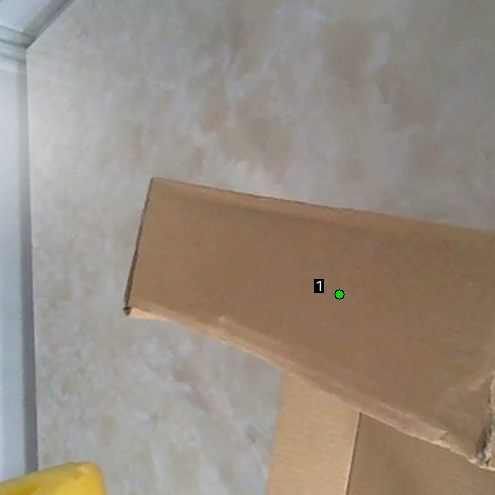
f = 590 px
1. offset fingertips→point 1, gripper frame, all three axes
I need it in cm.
Right by 0.4 centimeters, up by 0.1 centimeters and forward by 6.5 centimeters
